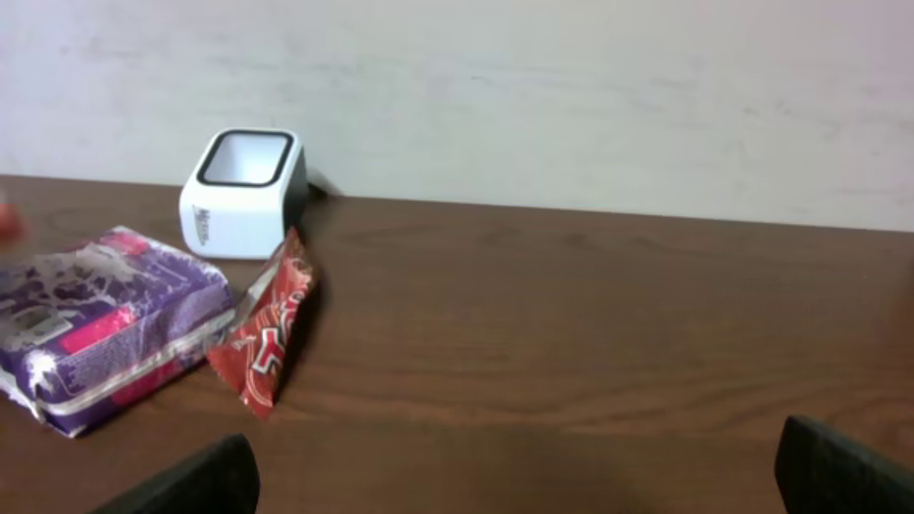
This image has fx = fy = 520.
Estimate the left/right move needed to align the gripper with the scanner located at (242, 191).
A) 230 millimetres left
B) 230 millimetres right
A
What's the approach-axis offset to the scanner located at (242, 191) from the fingertips?
A) 58 millimetres
B) 199 millimetres
C) 108 millimetres
D) 367 millimetres
D
